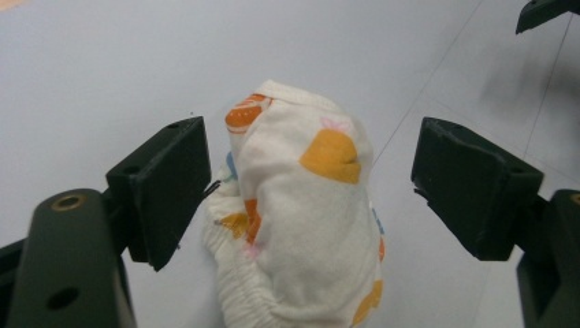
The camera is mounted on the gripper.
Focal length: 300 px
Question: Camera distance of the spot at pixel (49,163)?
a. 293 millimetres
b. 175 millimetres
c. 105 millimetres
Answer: b

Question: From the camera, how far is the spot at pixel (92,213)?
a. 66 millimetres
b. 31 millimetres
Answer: a

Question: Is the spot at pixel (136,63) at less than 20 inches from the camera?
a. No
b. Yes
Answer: b

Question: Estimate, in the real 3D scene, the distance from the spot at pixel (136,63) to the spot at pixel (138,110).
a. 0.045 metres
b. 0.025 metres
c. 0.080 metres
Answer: a

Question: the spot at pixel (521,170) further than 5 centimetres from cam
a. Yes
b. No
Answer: a

